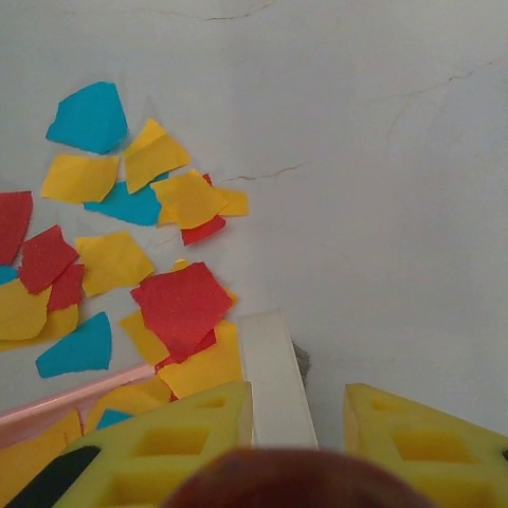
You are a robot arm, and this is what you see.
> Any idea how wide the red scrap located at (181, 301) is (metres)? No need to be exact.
0.05 metres
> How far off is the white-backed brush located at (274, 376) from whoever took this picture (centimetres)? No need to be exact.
17 centimetres
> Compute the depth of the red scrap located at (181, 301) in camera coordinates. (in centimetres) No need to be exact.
27 centimetres
